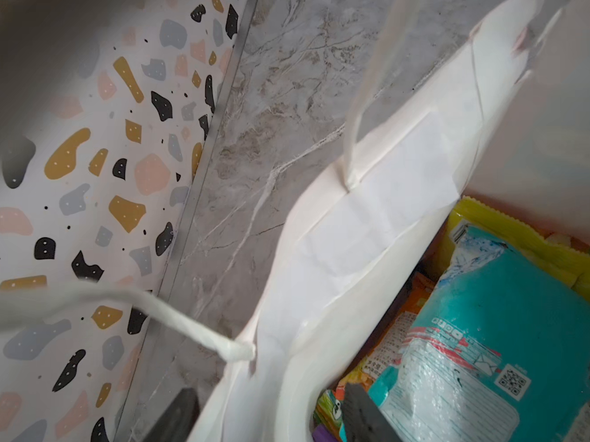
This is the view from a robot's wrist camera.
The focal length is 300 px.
measured depth of the snacks @ (497, 347) - 156 millimeters
measured depth of point (516, 45) - 105 millimeters
measured depth of point (417, 357) - 159 millimeters
